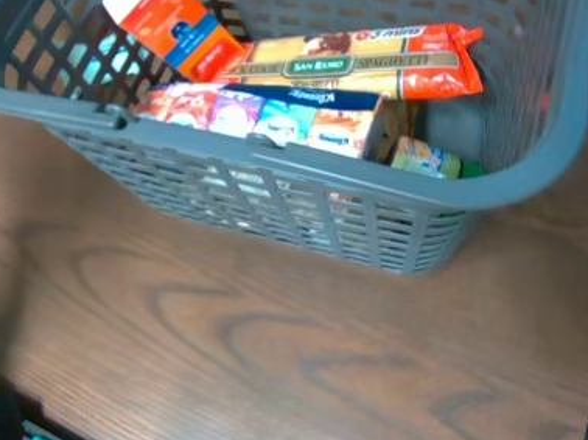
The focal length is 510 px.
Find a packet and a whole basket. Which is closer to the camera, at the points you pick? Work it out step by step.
Packet: at (406, 62), depth: about 47.5 cm
Whole basket: at (375, 215), depth: about 35.2 cm
Comparison: 35.2 < 47.5
Closer: whole basket
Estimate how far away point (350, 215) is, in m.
0.372
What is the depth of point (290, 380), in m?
0.514
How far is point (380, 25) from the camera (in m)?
0.519
